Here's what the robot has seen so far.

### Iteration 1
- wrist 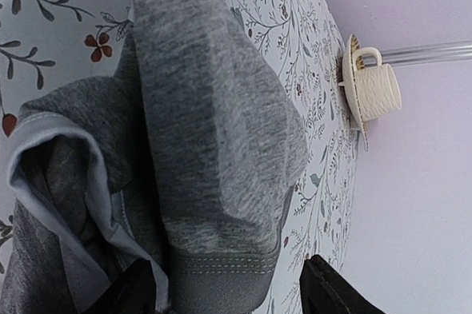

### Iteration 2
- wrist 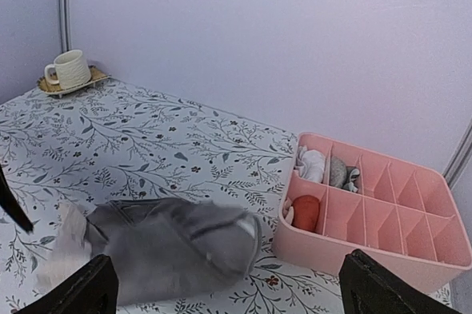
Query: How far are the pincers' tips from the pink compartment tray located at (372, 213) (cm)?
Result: 36.8 centimeters
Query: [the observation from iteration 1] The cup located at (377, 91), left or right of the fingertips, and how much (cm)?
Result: right 26.7 centimeters
